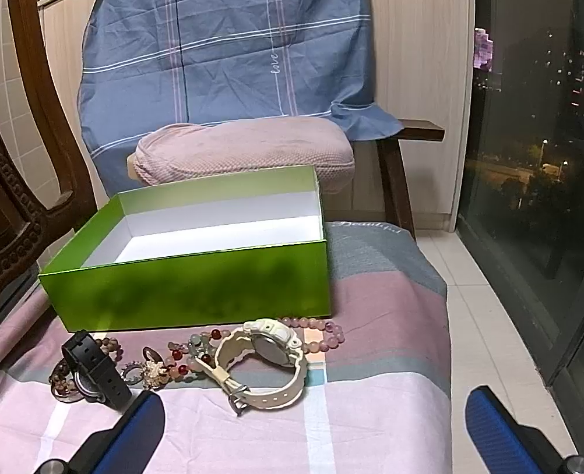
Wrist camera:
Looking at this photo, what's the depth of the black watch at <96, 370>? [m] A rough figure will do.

I'd estimate 0.21 metres.

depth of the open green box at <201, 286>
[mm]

The open green box at <201, 286> sits about 282 millimetres away.

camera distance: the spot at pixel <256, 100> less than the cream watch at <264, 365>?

No

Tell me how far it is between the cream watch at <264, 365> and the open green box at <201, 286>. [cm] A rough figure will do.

approx 8 centimetres

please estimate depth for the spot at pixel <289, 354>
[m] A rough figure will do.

Around 0.24 metres.

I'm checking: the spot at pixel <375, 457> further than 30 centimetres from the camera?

No

